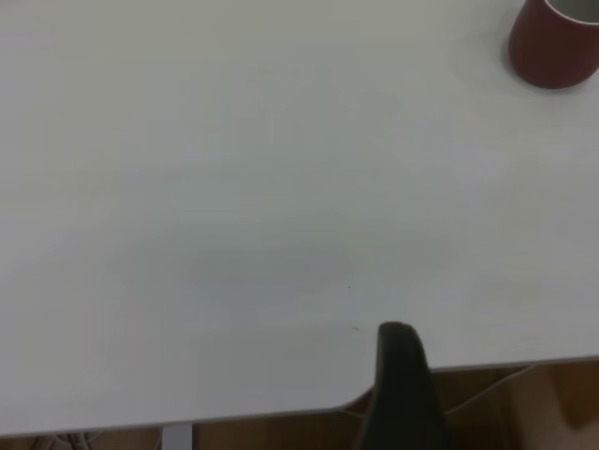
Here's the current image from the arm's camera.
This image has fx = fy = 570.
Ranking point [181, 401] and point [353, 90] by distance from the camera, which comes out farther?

That would be point [353, 90].

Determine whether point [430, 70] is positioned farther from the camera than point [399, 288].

yes

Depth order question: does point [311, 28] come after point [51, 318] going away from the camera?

yes

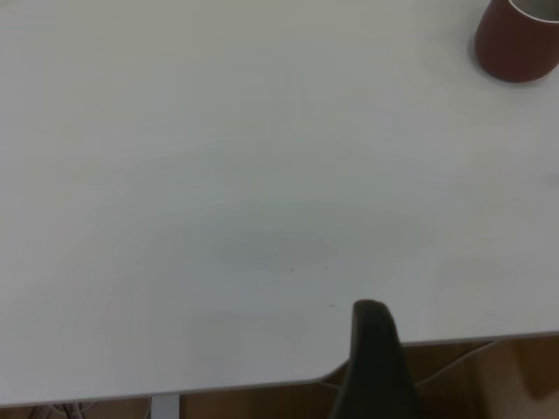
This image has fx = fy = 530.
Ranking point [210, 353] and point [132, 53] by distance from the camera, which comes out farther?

That would be point [132, 53].

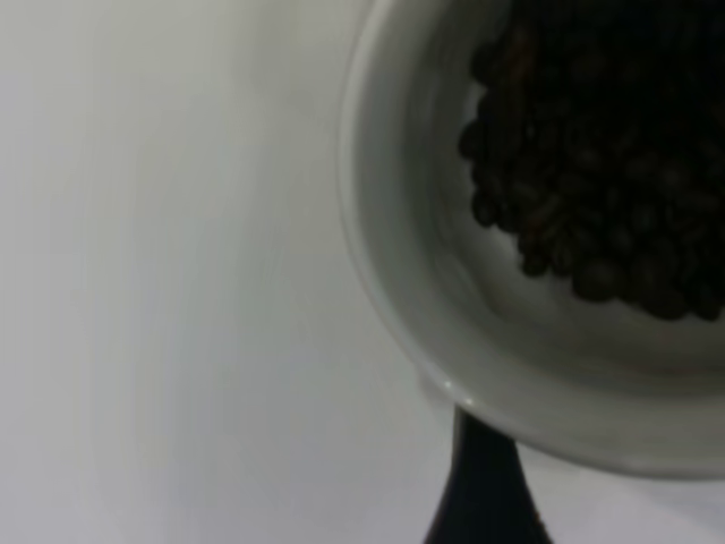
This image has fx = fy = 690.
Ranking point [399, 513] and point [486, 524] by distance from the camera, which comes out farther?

That would be point [399, 513].

